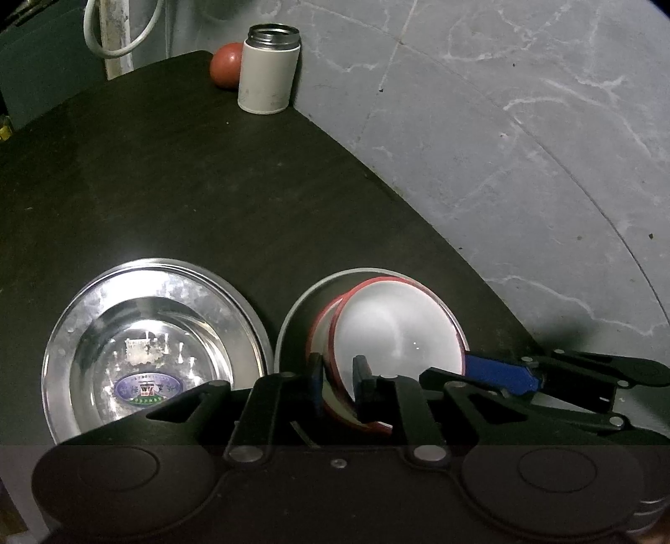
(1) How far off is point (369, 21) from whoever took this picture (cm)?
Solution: About 21.7 centimeters
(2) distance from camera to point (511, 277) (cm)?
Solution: About 27.5 centimeters
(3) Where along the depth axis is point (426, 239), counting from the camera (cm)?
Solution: About 30.2 centimeters
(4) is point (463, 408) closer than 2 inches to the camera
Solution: No
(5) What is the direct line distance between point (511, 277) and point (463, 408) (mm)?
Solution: About 243 millimeters
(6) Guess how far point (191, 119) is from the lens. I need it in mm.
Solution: About 299 millimeters
